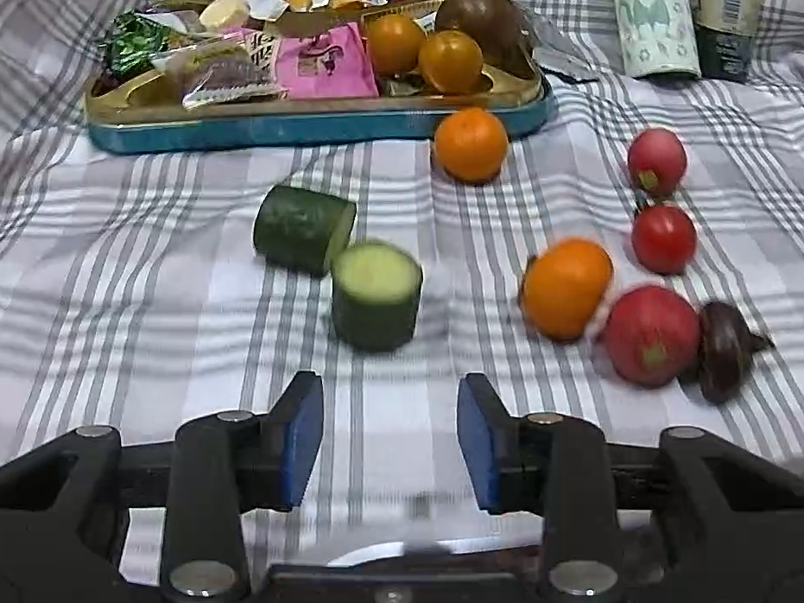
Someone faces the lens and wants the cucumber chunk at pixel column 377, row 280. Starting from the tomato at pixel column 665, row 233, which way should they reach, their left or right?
right
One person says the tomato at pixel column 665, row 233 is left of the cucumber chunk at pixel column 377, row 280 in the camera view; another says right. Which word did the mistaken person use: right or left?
left
